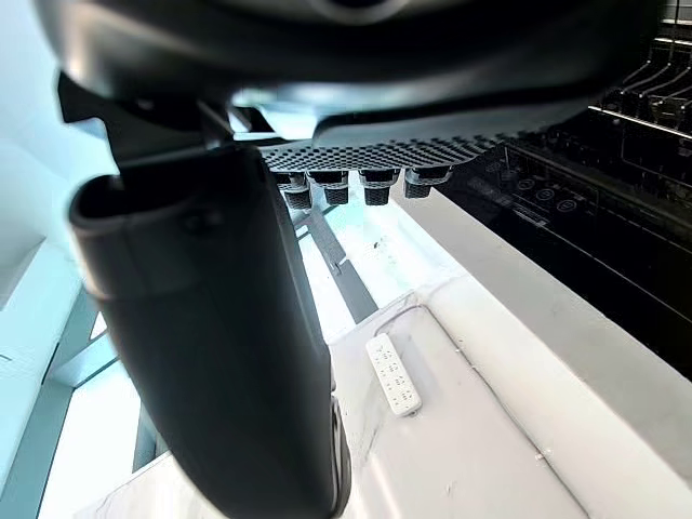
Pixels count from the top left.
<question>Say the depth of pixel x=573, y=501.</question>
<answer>About 54.6 cm</answer>
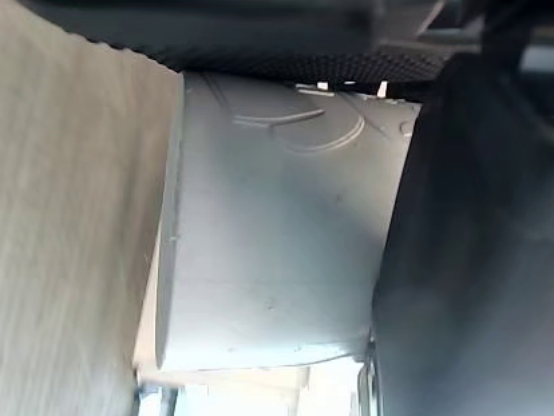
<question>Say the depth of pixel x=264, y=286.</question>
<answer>About 7.8 cm</answer>
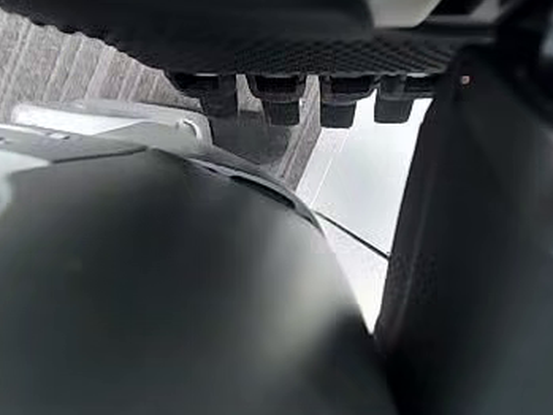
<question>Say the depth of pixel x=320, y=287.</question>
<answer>About 8.9 cm</answer>
